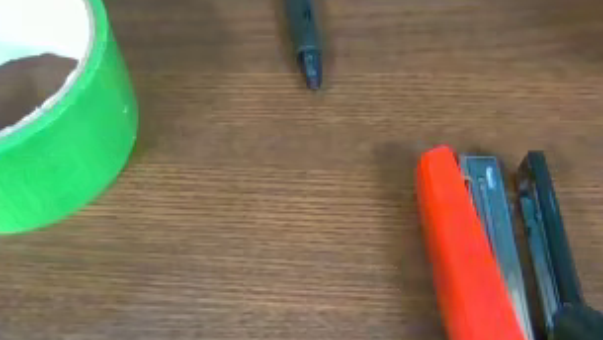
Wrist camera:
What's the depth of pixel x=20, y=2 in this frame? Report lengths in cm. 23 cm.
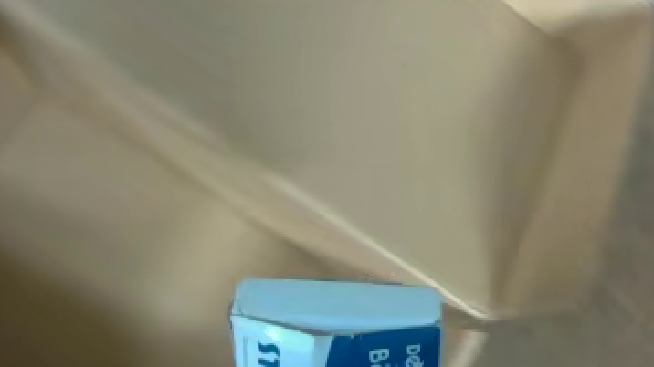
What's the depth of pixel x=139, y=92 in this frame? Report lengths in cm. 17 cm.
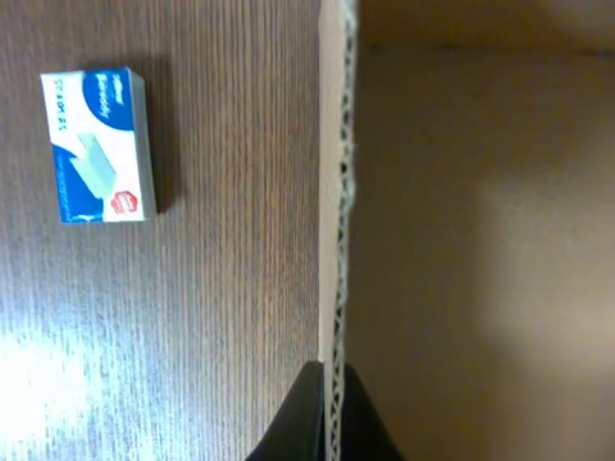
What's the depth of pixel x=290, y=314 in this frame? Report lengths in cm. 17 cm.
